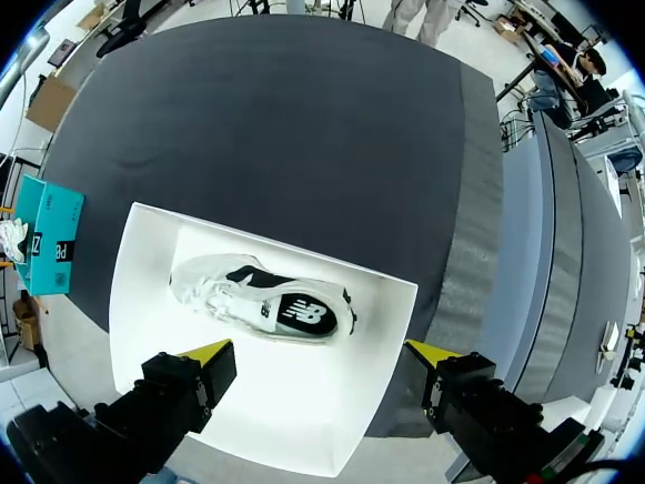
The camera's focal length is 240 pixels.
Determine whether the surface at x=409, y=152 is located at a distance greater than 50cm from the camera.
no
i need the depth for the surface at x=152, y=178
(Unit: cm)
roughly 39cm
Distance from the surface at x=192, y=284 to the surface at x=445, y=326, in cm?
roughly 43cm
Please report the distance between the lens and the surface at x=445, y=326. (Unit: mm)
roughly 372mm
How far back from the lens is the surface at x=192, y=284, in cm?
roughly 30cm
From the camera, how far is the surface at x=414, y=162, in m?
roughly 0.40m
